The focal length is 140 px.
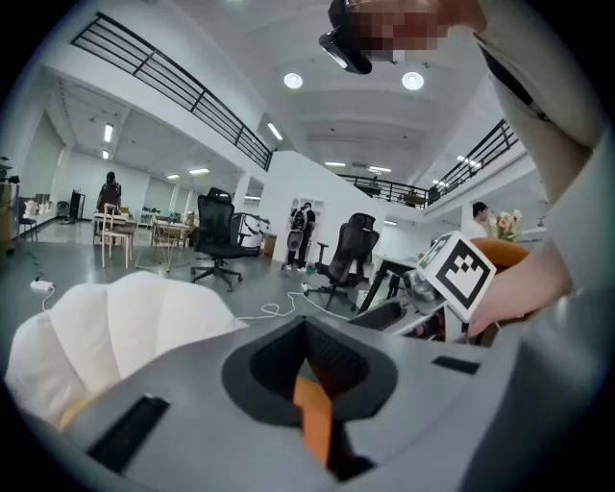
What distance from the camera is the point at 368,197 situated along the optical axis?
3.762 meters

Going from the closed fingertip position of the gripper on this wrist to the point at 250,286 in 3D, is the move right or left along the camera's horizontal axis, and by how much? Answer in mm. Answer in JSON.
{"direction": "left", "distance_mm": 722}

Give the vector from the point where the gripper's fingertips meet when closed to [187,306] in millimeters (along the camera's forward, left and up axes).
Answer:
(241, 373, -130)

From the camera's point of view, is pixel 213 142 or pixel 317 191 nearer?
pixel 213 142

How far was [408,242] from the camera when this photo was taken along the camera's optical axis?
5799 mm

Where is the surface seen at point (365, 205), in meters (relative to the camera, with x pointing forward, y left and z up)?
(3.767, -1.610, 1.140)

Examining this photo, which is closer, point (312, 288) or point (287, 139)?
point (312, 288)

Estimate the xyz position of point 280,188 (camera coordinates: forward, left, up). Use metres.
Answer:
(4.366, 0.860, 1.823)

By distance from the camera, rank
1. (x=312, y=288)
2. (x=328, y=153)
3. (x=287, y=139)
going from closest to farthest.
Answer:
(x=312, y=288), (x=287, y=139), (x=328, y=153)

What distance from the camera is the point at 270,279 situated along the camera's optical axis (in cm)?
219.0

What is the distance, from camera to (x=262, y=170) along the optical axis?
440.6 cm

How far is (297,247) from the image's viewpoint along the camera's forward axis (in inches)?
118.96

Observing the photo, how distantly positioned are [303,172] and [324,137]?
4.021 meters

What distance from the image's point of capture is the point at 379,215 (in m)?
3.691

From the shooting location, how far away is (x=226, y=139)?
2.862m

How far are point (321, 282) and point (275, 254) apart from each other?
1858 millimetres

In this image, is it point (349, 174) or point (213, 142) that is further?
point (349, 174)

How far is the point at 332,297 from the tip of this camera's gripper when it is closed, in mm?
1737

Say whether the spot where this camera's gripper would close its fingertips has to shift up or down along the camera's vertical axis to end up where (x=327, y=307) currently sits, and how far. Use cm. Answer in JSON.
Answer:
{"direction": "down", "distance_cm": 63.5}

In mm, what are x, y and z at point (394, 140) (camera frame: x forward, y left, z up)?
(5253, -4044, 4912)

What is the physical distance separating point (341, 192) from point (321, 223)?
1.059m

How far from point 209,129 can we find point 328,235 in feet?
12.981

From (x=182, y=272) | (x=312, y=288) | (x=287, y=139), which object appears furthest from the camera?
(x=287, y=139)

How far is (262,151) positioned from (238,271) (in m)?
4.389

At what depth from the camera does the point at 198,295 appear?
394 mm

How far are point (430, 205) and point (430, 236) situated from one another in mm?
2356

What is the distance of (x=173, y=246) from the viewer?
2.486 metres
